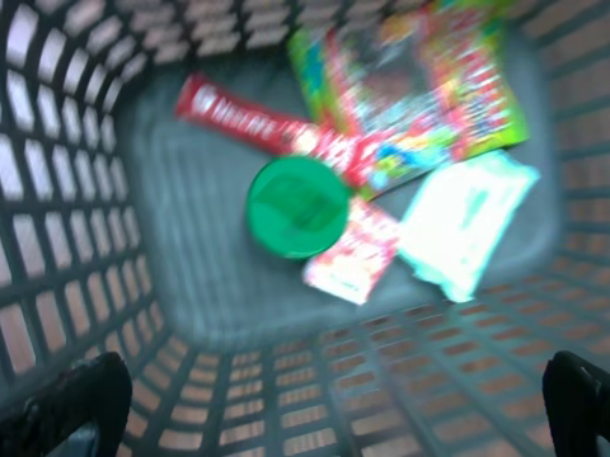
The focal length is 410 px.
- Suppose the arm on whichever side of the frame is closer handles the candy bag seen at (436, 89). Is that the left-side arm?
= no
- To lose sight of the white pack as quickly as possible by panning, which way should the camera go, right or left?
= left
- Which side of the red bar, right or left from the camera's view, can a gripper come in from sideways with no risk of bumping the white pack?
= left
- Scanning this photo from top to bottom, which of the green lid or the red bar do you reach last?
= the green lid
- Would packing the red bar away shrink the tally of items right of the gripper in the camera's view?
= no
